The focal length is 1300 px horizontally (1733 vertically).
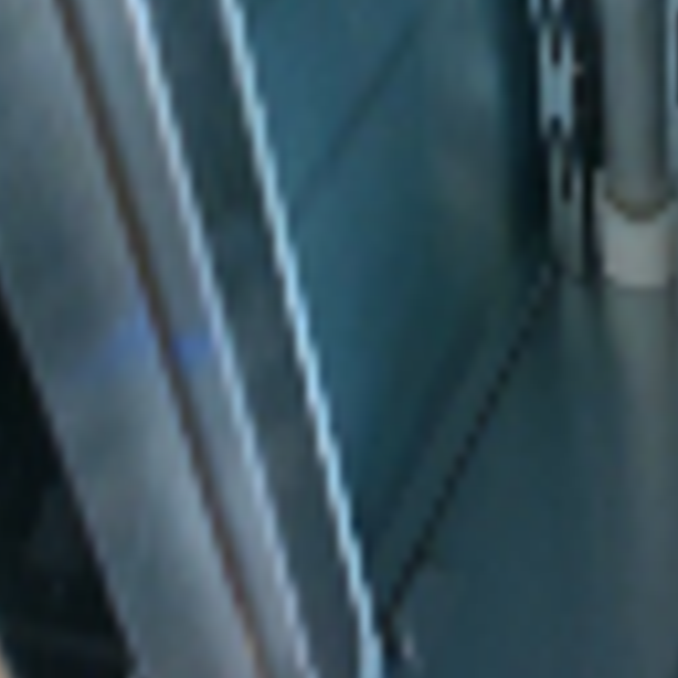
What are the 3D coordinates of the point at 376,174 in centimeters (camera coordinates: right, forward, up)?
(0.5, 18.8, 1.8)

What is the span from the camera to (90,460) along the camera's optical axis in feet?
0.474

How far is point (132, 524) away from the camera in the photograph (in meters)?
0.152

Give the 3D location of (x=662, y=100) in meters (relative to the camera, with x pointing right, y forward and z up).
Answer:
(0.054, 0.212, 0.030)

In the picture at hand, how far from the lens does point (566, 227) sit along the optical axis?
0.765 feet

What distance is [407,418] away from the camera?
0.694ft

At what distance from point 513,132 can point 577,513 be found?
5.0 centimetres

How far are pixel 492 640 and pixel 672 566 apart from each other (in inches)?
1.16

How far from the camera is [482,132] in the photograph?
212 mm

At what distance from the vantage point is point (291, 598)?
0.559ft

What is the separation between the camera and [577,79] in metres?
0.217

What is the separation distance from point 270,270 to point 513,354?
86mm

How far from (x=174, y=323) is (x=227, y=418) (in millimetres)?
12

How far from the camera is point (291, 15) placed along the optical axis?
16.4 centimetres

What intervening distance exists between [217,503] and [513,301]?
8.6cm

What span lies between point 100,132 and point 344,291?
5.8cm

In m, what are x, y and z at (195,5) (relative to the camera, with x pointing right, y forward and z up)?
(-0.015, 0.135, 0.026)

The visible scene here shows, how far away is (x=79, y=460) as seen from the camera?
0.143m
